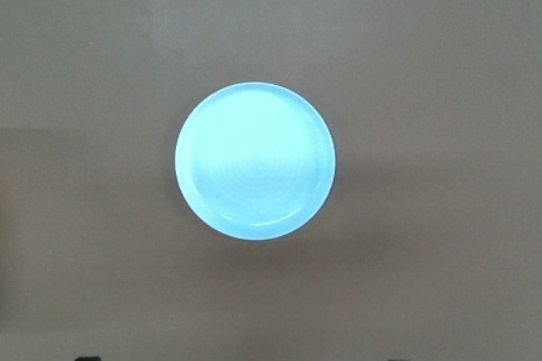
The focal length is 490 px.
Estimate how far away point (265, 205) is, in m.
0.583
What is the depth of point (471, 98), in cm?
56.7
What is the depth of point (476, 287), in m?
0.623
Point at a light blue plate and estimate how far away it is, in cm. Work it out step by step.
Location: (255, 149)
Opposite edges: (199, 217), (310, 105)
Apparent size = √((310 − 199)² + (217 − 105)²) = 158 px
Physical size ≈ 18.4 cm
Distance from the camera = focal length × physical size / apparent size = 490 × 18.4 / 158 = 57.1 cm
